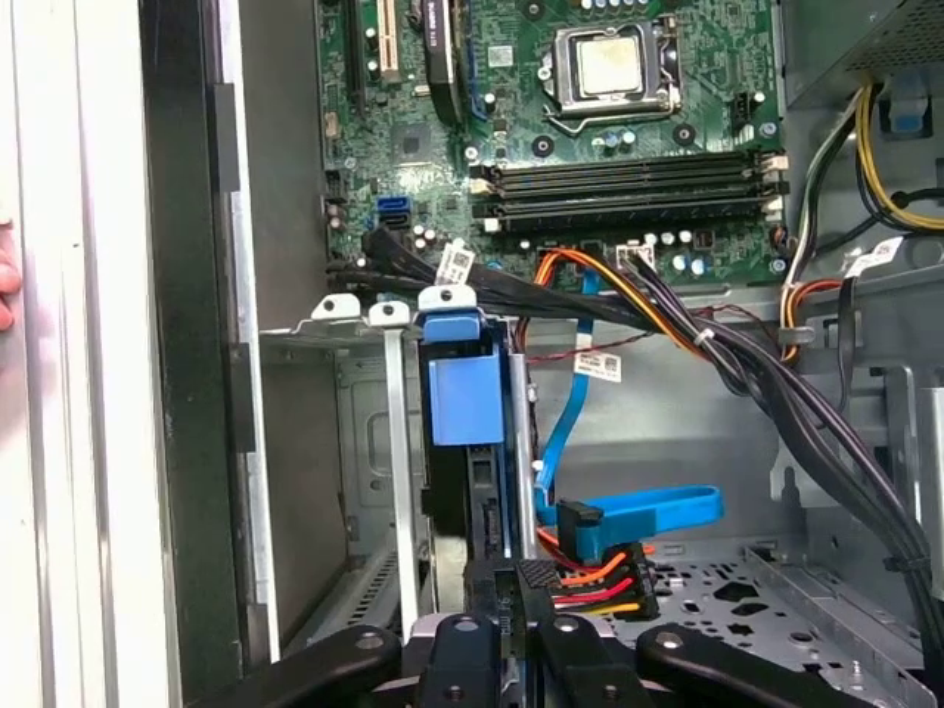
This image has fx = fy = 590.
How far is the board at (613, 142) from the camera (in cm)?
32.0
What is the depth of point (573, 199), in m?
0.31
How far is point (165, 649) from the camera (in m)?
0.35
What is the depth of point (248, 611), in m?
0.17
